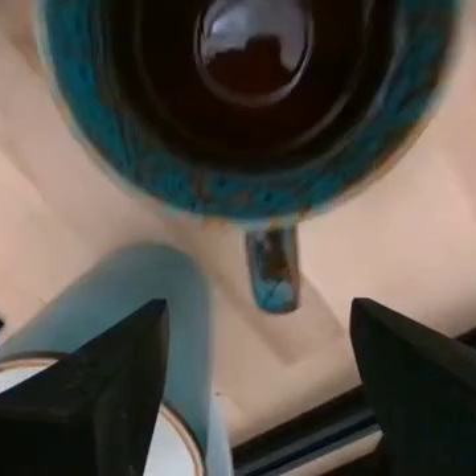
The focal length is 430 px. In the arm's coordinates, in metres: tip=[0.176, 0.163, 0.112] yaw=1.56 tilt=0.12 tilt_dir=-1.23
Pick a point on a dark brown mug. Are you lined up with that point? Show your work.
Dark brown mug: at (247, 98)
Spot straight below the gripper: (272, 180)
Offset right in the image ≈ -0.013 m
Offset up in the image ≈ 0.042 m
Image right, in the arm's axes = (cos(yaw), sin(yaw)) = (cos(1.56), sin(1.56)) = (0.011, 1.000)
Image up, in the arm's axes = (-sin(yaw), cos(yaw)) = (-1.000, 0.011)
Move = offset right × image right + offset up × image up = -0.013 × (0.011, 1.000) + 0.042 × (-1.000, 0.011) = (-0.042, -0.013) m
Target = tip + move = (0.176, 0.163) + (-0.042, -0.013) = (0.134, 0.150) m
Length of the move = √((-0.042)² + (-0.013)²) = 0.044 m
Lined up (within 0.02 m)? 0.044 ≥ 0.02, so no
